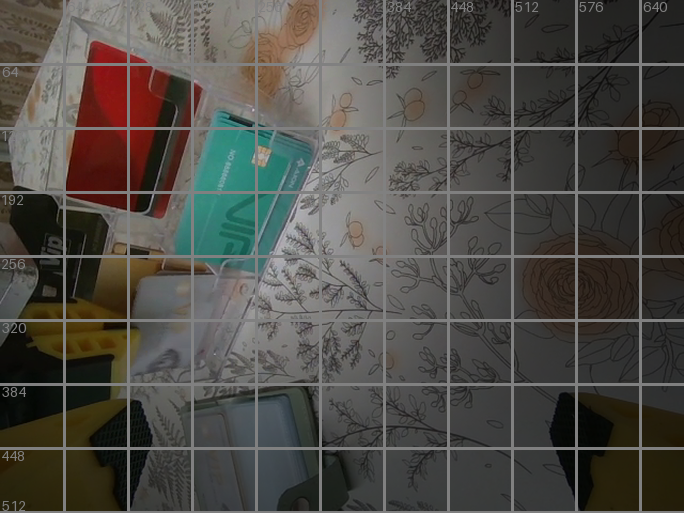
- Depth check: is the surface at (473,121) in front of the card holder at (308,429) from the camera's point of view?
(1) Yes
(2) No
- 1
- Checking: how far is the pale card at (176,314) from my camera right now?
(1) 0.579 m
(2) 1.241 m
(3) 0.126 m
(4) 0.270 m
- 4
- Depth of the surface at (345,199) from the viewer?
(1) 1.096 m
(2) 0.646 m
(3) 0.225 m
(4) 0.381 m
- 3
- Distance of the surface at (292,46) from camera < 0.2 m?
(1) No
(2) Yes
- 1
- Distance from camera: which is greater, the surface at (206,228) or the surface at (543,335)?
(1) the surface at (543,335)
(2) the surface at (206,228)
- 2
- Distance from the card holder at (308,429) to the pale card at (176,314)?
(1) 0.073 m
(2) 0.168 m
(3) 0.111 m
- 3
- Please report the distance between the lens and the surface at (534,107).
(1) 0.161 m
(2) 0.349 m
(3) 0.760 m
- 1
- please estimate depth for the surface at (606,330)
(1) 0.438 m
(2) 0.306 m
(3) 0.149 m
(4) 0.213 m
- 3
